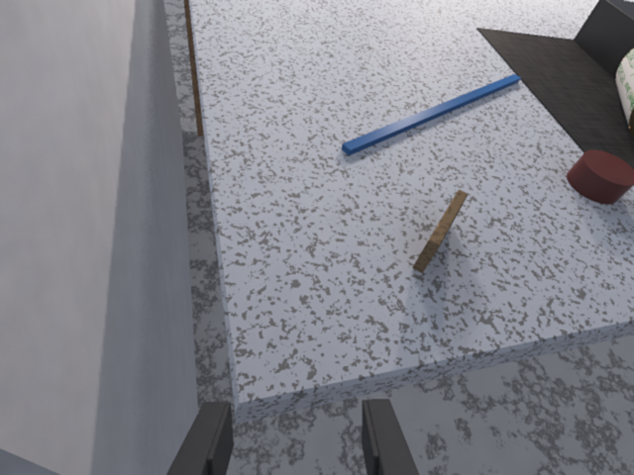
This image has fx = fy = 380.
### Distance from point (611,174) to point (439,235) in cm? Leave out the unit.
18.4

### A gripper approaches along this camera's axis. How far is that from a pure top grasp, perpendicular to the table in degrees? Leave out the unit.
40

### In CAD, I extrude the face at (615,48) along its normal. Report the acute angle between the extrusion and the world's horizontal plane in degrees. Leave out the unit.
0

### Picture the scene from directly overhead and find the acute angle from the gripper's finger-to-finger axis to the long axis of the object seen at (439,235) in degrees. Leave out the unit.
57

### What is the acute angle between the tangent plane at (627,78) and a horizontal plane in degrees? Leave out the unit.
82

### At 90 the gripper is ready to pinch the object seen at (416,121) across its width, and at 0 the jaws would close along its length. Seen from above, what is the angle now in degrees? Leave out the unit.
39

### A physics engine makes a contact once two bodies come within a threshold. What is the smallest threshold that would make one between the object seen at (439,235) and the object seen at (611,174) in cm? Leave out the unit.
12.9

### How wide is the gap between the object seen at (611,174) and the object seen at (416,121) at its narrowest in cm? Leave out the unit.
11.0

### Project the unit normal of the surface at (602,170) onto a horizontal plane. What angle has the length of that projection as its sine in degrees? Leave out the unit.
1

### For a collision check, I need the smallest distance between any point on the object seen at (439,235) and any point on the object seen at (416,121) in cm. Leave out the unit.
8.3

